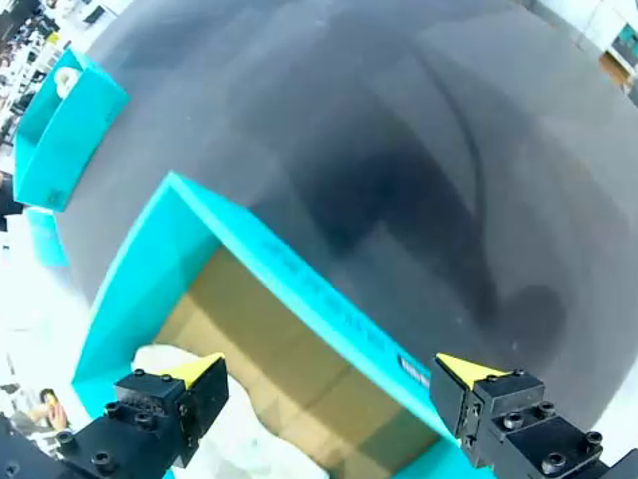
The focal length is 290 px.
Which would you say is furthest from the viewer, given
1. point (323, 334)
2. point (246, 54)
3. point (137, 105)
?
point (137, 105)

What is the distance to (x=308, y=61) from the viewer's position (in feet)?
1.18

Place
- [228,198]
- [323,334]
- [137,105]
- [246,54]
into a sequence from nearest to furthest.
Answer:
[323,334] → [228,198] → [246,54] → [137,105]

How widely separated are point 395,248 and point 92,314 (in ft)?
1.06

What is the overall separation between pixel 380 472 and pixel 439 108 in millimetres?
463

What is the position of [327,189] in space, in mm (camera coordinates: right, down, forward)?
(10, -58, 323)

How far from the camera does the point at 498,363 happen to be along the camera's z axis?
25.5cm

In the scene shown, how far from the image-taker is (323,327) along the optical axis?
16.4cm

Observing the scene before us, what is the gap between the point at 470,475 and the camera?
15.8 centimetres

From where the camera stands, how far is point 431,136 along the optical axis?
12.12 inches

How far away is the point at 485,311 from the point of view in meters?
0.27

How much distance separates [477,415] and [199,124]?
1.479 ft

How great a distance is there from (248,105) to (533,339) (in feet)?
1.58

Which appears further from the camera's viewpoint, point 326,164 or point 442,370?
point 326,164

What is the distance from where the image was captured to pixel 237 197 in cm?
34.5

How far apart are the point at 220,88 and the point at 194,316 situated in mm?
340

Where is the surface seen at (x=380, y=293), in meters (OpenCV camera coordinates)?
(0.065, 0.058, 0.295)

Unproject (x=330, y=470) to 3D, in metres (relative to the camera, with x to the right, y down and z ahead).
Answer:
(0.011, 0.284, 0.267)

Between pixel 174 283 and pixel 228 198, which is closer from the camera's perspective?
pixel 174 283

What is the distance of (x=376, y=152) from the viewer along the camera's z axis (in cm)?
31.8

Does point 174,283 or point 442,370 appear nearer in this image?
point 442,370

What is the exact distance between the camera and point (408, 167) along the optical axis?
1.011ft

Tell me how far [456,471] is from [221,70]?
0.62 metres
